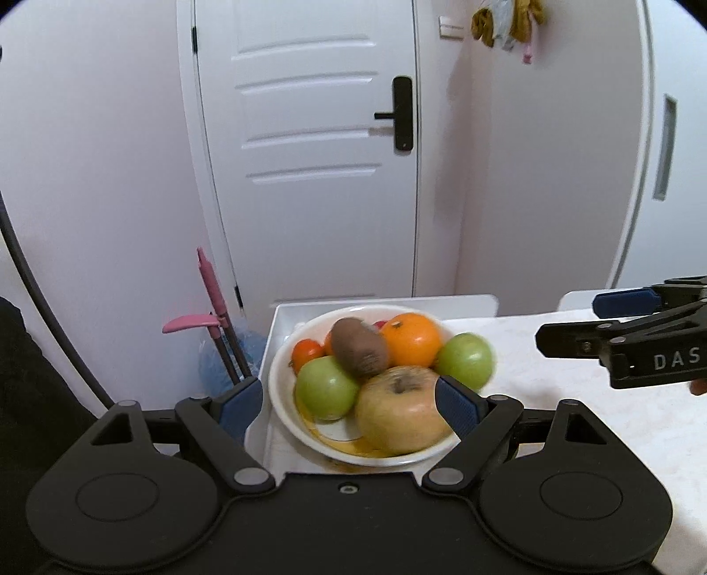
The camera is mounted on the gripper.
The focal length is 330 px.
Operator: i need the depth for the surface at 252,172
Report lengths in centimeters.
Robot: approx. 111.1 centimeters
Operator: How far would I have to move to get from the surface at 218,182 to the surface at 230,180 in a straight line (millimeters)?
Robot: approx. 52 millimeters
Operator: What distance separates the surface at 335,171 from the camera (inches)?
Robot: approx. 44.3 inches
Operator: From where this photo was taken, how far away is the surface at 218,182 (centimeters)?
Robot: approx. 112.0 centimeters
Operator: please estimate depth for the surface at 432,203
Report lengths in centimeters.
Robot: approx. 119.9 centimeters
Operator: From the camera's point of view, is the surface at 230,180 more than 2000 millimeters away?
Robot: no
